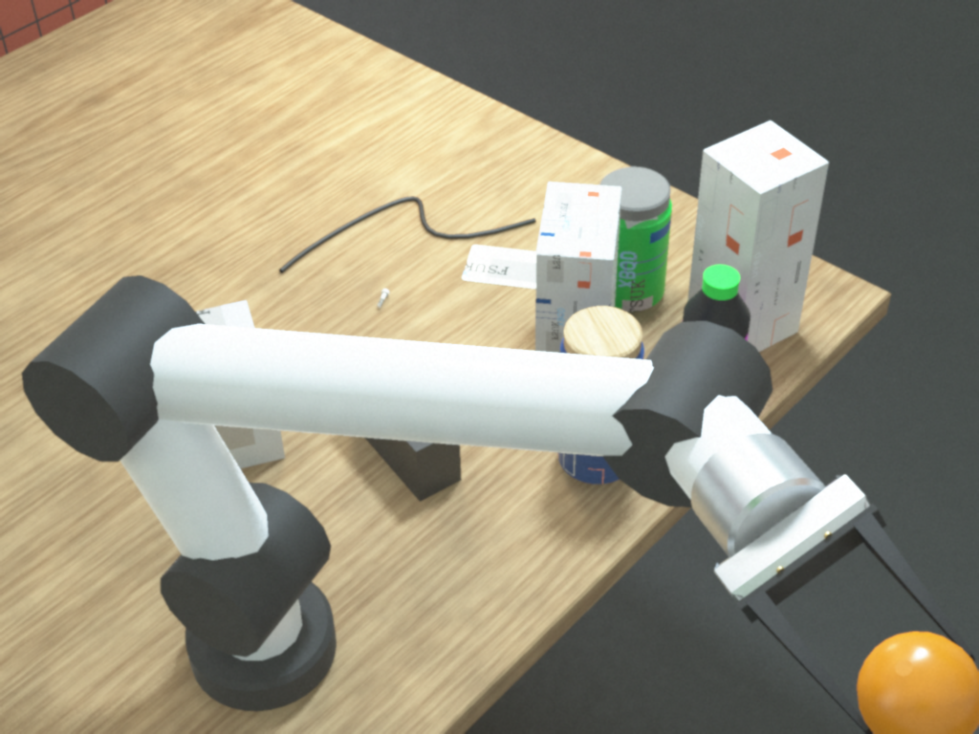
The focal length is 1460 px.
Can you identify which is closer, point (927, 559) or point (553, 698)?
point (553, 698)

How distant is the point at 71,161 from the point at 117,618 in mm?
623

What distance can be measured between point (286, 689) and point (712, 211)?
0.544m

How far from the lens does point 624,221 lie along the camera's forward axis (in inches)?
51.87

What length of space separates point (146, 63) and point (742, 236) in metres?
0.811

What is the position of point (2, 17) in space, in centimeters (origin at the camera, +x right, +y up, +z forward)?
(-56.8, 40.7, 170.6)

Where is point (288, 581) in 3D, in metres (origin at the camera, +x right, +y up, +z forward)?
(-0.141, -0.151, 1.029)

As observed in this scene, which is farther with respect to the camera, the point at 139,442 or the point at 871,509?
the point at 139,442

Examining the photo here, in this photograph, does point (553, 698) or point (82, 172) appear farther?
point (553, 698)

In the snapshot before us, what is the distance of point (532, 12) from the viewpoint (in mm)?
3092

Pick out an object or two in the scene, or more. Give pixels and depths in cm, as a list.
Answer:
- box (575, 256): 121.3 cm

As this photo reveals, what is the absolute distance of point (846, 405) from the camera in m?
2.258

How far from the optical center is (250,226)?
1497mm

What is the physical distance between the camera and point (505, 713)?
1.878m

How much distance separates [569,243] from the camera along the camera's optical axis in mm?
1225

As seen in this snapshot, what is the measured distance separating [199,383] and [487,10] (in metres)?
2.310

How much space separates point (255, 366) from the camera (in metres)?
0.932

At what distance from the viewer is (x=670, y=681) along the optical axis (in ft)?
6.260
